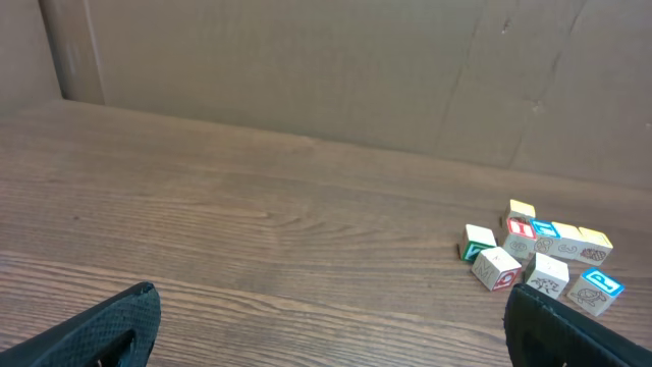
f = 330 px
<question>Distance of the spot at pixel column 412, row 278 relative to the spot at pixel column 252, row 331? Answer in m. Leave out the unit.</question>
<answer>0.168</answer>
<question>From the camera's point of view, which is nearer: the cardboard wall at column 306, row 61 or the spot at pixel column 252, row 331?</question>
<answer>spot at pixel column 252, row 331</answer>
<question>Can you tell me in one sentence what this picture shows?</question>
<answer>Several small, colourful blocks sit together on the right of a brown wood-grain surface, with a plain greyish-brown panel behind them and two black gripper fingers at the bottom corners.</answer>
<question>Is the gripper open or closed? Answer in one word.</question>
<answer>Open</answer>
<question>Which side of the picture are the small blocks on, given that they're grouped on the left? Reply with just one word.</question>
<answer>Right</answer>
